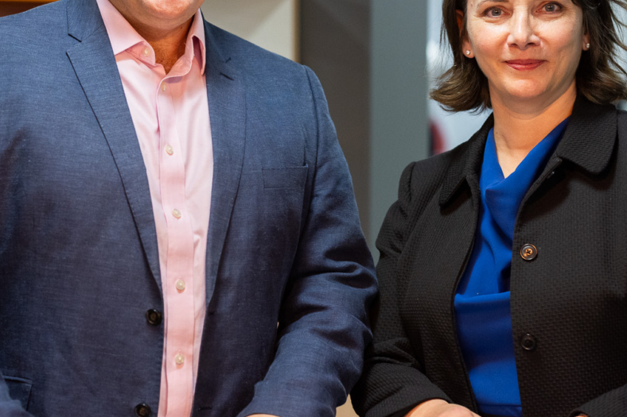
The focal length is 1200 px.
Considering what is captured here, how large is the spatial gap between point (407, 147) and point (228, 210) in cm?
188

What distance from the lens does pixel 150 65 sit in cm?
180

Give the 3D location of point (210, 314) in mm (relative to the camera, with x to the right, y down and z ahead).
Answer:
(-150, 155, 1755)

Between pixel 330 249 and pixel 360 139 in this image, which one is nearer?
pixel 330 249

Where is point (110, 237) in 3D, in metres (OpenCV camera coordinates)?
(-0.28, 0.04, 1.67)

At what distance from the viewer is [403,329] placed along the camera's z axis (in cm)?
187

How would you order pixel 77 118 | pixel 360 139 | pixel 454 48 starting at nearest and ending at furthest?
pixel 77 118 < pixel 454 48 < pixel 360 139

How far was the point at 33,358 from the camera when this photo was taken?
1.70 meters

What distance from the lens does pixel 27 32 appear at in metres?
1.74

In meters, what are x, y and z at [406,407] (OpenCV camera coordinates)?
(0.13, 0.28, 1.70)

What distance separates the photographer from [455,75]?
2.02 meters

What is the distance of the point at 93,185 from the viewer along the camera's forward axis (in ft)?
5.46

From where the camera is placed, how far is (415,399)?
1.70 m

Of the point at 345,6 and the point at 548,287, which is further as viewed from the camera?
the point at 345,6

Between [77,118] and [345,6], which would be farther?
[345,6]

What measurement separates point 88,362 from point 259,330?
0.87 ft

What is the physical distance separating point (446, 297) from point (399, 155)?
5.91 ft

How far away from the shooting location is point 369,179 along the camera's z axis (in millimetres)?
3495

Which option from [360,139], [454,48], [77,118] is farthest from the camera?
[360,139]

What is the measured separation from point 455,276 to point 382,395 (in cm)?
21

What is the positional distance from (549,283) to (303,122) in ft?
1.53

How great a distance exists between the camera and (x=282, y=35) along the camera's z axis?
3.72 meters

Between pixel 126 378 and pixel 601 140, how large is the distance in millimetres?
769
